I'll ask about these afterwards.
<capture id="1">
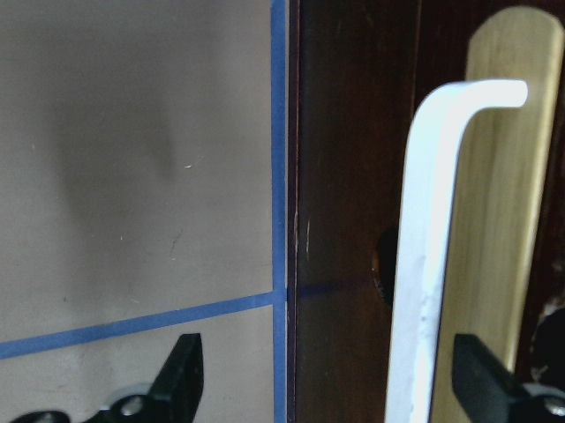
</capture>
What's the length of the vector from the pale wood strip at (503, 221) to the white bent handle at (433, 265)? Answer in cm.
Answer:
2.5 cm
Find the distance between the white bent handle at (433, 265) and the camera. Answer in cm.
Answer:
12.9 cm
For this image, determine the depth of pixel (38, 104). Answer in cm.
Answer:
21.5 cm
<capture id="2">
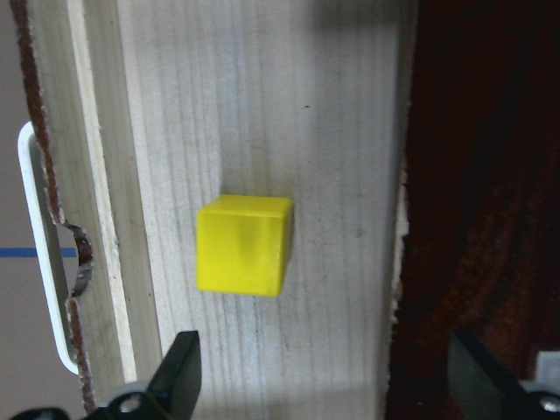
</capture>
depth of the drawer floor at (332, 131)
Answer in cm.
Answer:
20.6 cm
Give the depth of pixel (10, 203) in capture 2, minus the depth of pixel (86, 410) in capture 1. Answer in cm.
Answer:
13.8 cm
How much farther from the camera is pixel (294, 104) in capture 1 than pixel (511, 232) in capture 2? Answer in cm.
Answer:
7.0 cm
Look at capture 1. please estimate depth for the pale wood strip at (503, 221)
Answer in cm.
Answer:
12.6 cm
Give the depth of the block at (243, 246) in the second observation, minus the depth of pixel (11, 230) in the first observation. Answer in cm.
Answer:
-3.7 cm
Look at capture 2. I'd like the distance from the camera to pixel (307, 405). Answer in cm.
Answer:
24.3 cm
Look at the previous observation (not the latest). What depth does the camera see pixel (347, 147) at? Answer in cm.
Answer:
22.0 cm
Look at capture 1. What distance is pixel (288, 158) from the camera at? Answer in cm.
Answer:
26.5 cm
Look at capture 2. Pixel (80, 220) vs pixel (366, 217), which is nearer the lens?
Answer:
pixel (80, 220)
